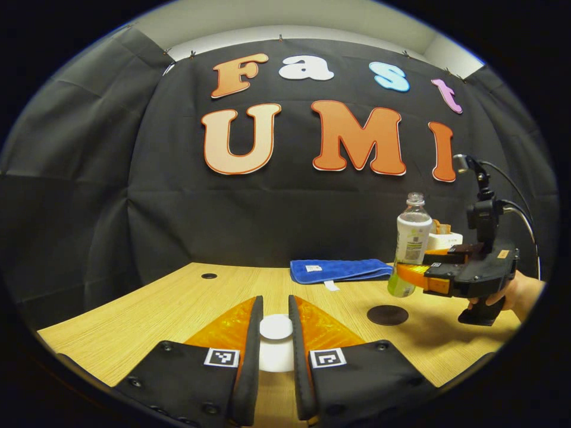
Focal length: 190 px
Please identify which of the dark round coaster at (388,315) and the white ceramic lid at (276,327) is nearest the camera. Reply in plain English. Out of the dark round coaster at (388,315) and the white ceramic lid at (276,327), closest to the camera is the white ceramic lid.
What's the camera depth reading for the spot at pixel (254,260)? Reply in plain English. The estimated depth of the spot at pixel (254,260) from the camera is 73.4 centimetres.
What's the as-the-crow-flies distance from the spot at pixel (342,204) to the white ceramic lid at (276,327)? Reply in plain English. distance from the spot at pixel (342,204) to the white ceramic lid at (276,327) is roughly 63.1 centimetres
What is the distance between the camera and the spot at pixel (297,303)? Reply in plain English. The spot at pixel (297,303) has a depth from the camera of 12.5 centimetres.
Can you tell how far the spot at pixel (153,256) is from the camera? Reply in plain English. The spot at pixel (153,256) appears at a camera distance of 64.2 centimetres.
From where this photo was taken, how far away is the spot at pixel (284,299)? Reply in plain English. The distance between the lens and the spot at pixel (284,299) is 46.7 centimetres.
